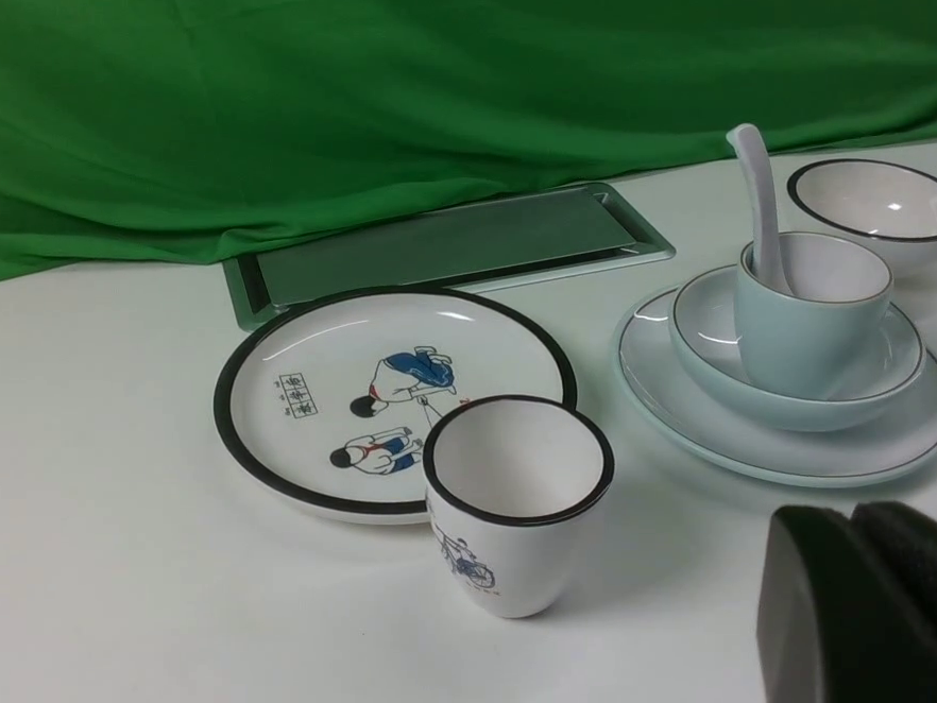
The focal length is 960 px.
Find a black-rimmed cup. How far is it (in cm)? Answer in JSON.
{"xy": [517, 460], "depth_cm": 42.0}
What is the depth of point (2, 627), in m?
0.410
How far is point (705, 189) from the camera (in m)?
0.748
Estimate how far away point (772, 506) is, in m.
0.470
